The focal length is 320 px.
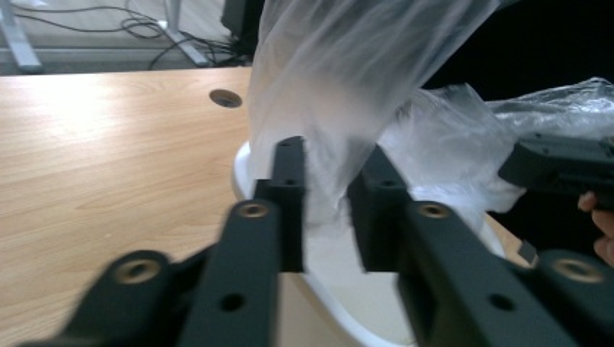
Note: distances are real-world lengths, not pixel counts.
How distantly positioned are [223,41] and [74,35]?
80.8cm

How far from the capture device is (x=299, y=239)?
79 mm

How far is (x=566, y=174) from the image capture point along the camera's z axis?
0.150m

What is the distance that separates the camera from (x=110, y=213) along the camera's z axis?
273mm

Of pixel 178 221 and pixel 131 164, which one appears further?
pixel 131 164

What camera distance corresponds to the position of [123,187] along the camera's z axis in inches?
11.66

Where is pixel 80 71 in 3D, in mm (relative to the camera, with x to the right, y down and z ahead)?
(-991, -447, 1363)

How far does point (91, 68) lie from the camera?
55.44 inches

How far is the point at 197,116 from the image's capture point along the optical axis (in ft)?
1.364

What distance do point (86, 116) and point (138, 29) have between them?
1.795 m

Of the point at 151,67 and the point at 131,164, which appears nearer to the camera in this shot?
the point at 131,164

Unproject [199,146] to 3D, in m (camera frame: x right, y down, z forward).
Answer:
(-0.128, -0.032, 0.374)

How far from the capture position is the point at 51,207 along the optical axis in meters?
0.258

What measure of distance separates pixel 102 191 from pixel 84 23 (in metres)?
1.857

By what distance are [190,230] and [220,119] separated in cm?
18.9

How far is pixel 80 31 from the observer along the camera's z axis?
1576mm

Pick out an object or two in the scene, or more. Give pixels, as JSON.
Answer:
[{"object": "clear plastic bag", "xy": [348, 87]}]

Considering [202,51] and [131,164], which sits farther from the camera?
[202,51]
